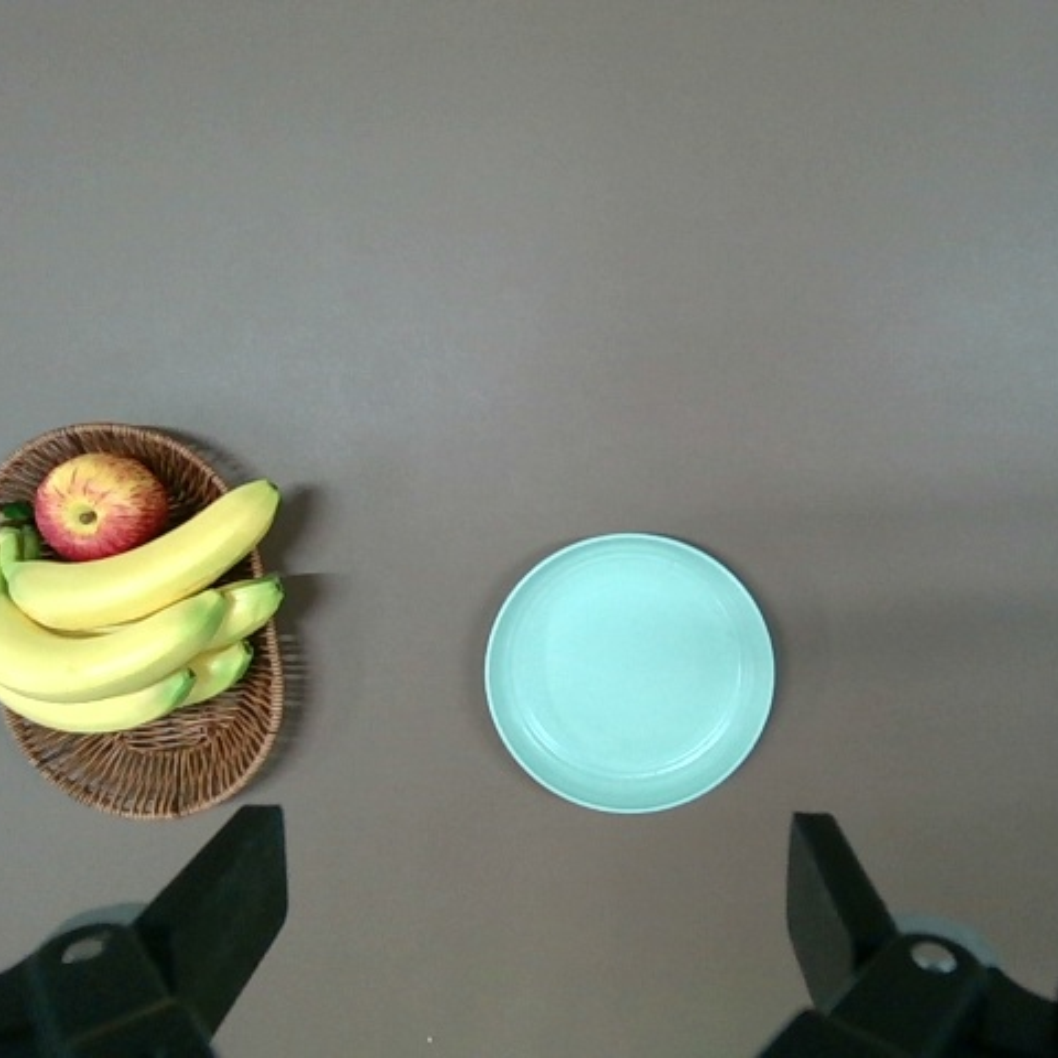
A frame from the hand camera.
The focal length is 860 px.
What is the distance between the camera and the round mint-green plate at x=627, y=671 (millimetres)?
It's about 608 millimetres away.

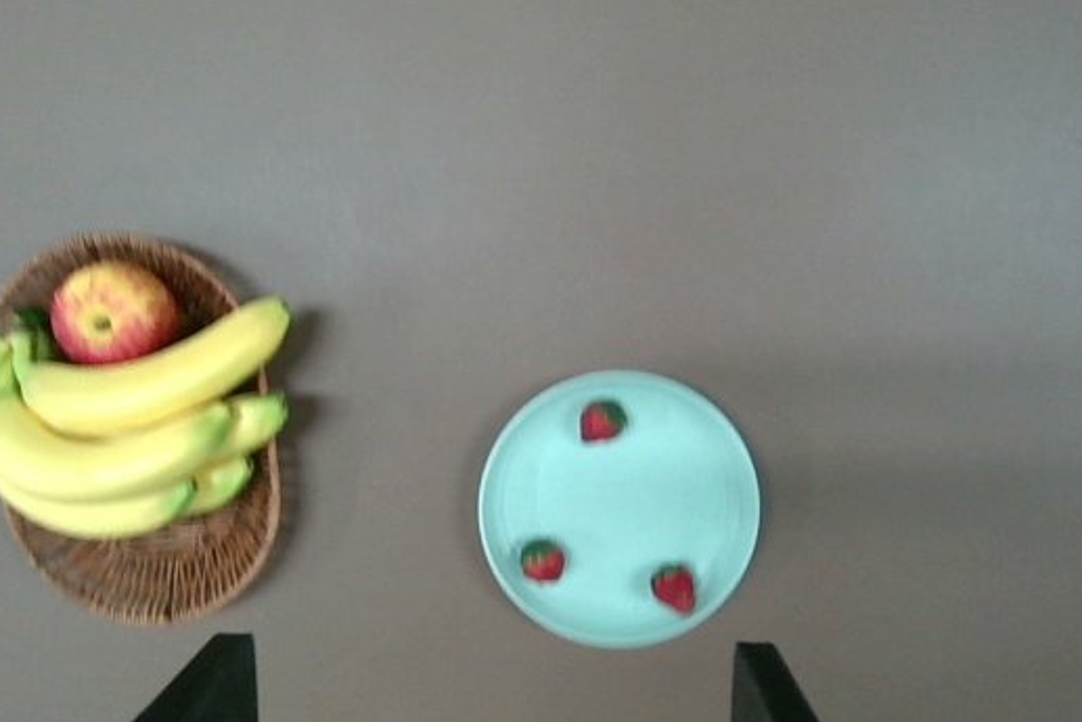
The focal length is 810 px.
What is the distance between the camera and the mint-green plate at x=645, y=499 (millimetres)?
It's about 593 millimetres away.

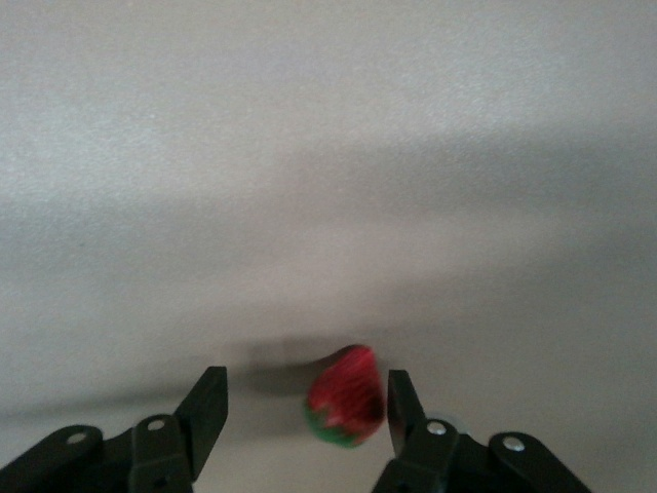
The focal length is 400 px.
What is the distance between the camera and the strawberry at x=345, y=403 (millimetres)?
It's about 148 millimetres away.

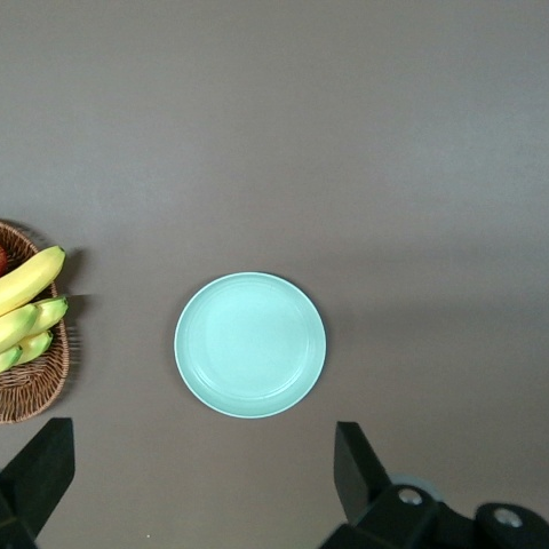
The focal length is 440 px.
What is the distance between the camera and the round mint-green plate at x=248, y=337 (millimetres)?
It's about 602 millimetres away.

